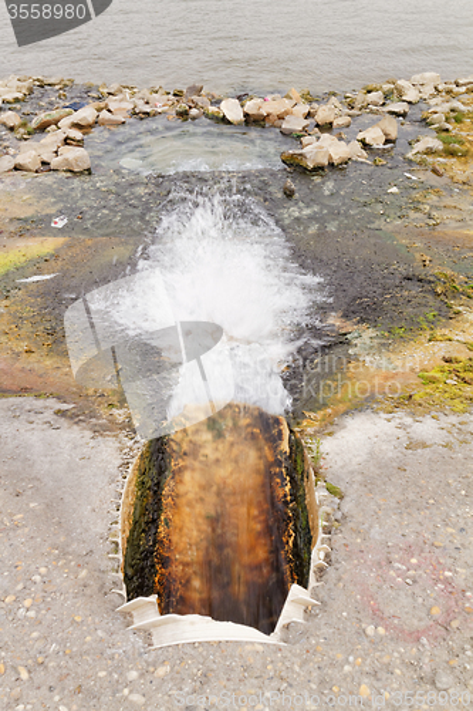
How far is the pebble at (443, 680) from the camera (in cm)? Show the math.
Edges: (442, 670), (442, 690)
Physical size ≈ 13.8 cm
Size in the image = 690 - 670 = 20 px
Focal length ≈ 430 px
Depth = focal length × physical size / size in the image = 430 × 13.8 / 20 = 296.7 cm
